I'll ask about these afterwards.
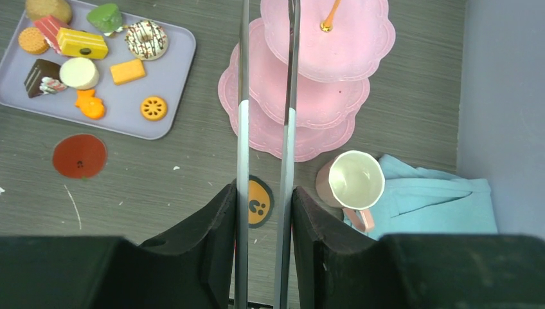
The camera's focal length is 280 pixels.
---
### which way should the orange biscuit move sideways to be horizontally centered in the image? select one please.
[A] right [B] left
A

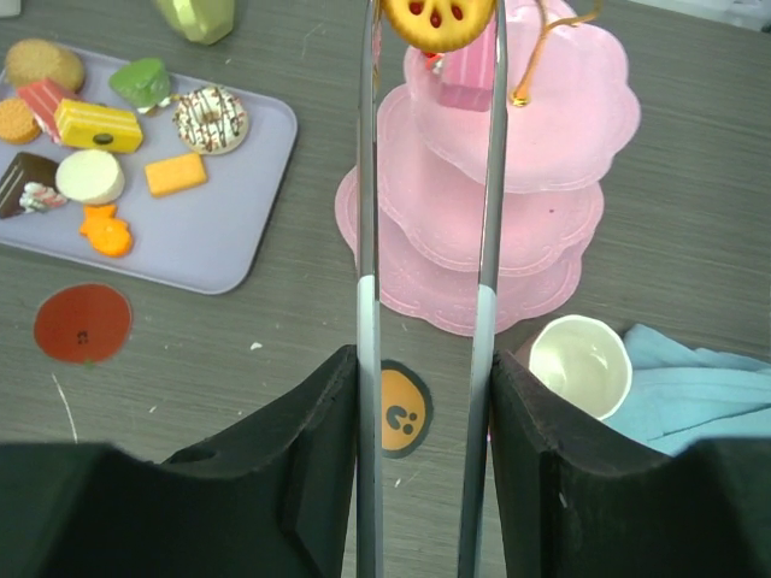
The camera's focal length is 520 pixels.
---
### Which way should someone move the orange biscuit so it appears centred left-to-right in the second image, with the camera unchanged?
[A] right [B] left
A

